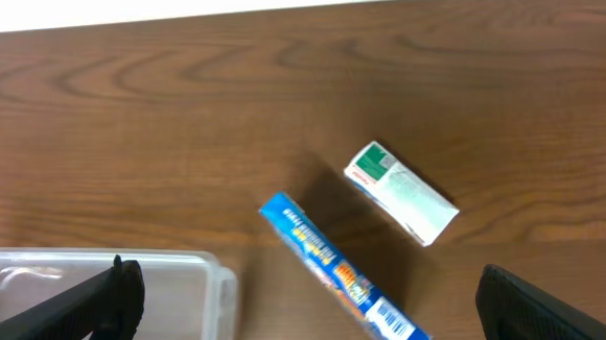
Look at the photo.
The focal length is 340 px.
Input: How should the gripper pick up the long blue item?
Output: Grip it gently across its narrow sides.
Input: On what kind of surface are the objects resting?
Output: A brown wood-grain surface.
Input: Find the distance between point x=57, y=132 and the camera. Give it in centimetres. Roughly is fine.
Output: 48 centimetres.
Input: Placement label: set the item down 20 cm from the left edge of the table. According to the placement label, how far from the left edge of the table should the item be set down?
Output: The item should be set down 20 cm from the left edge of the table.
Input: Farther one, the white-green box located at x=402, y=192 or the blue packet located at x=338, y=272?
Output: The white-green box.
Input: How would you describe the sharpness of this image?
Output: Slightly soft and blurry.
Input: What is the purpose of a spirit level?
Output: A spirit level is used to check whether a surface is perfectly horizontal or vertical.
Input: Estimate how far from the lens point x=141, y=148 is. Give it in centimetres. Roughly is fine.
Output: 45 centimetres.
